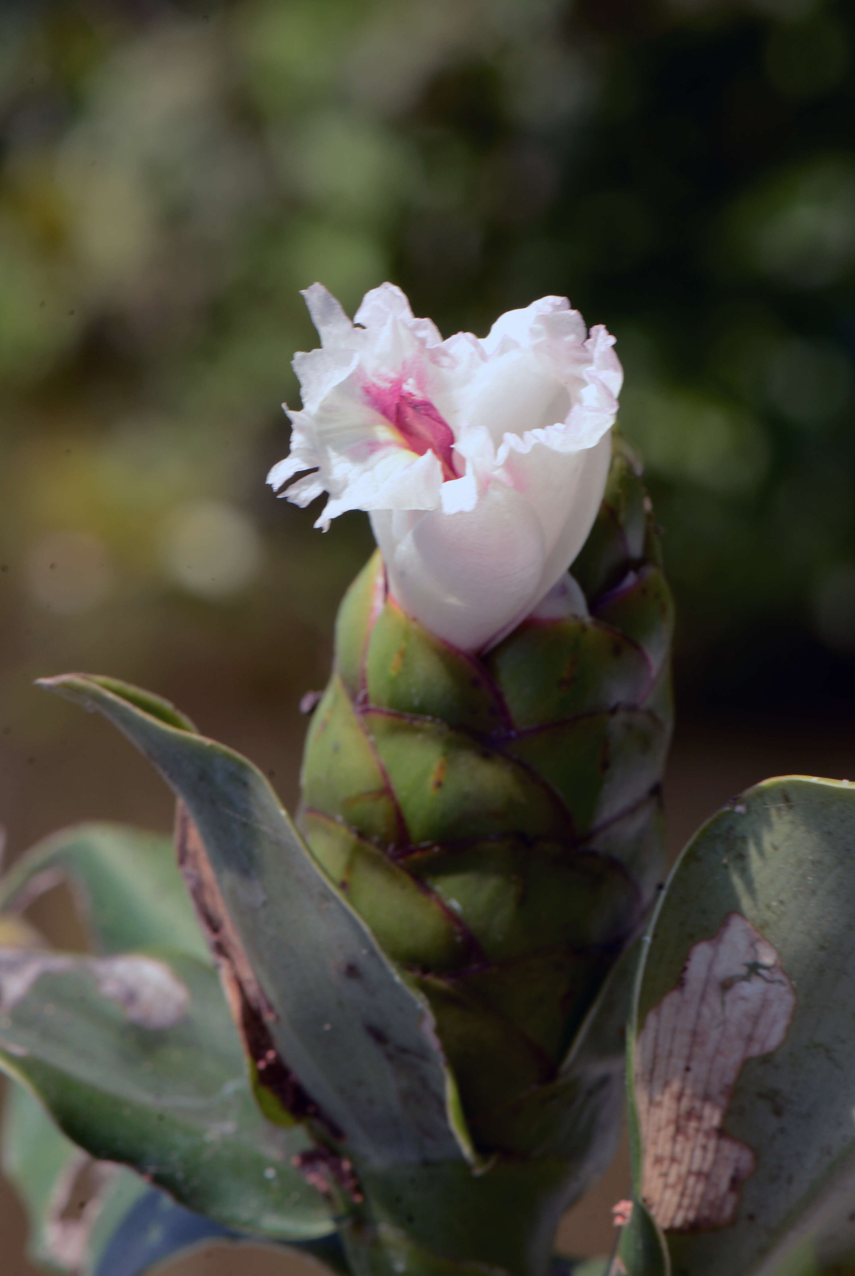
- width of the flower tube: 1.7 inches
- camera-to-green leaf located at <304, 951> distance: 9.5 inches
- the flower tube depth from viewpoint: 8.9 inches
